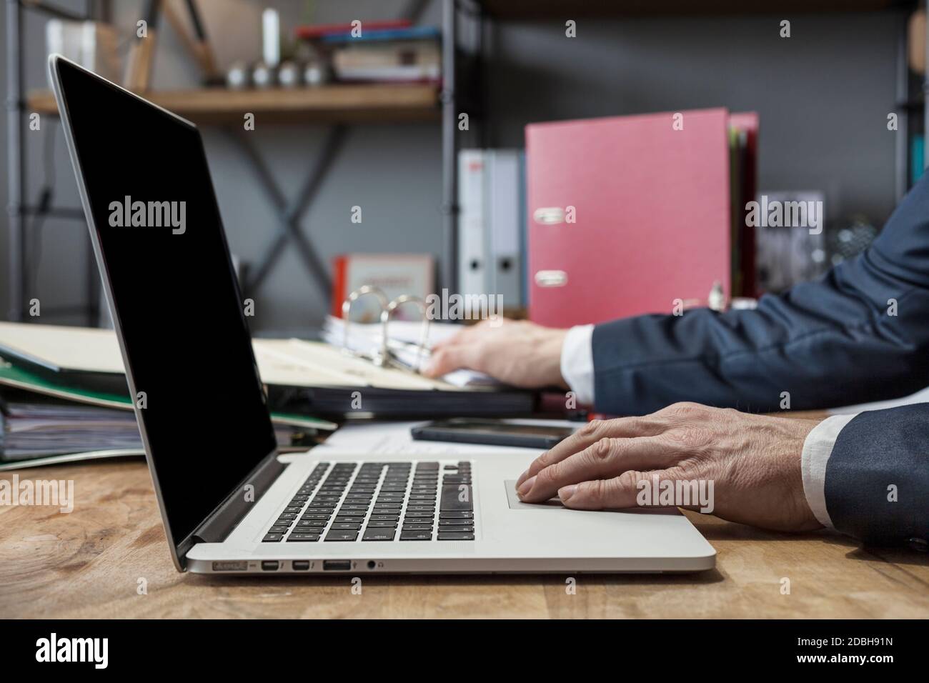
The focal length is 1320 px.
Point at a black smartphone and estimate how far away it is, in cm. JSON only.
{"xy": [492, 433], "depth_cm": 90.5}
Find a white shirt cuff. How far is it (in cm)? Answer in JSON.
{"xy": [818, 464], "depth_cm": 67.5}
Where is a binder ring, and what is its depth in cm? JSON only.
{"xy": [347, 321], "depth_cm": 118.8}
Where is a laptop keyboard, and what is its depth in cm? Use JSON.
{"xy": [379, 504], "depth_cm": 68.9}
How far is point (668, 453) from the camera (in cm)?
69.0
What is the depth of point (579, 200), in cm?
148.7
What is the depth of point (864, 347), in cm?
94.1
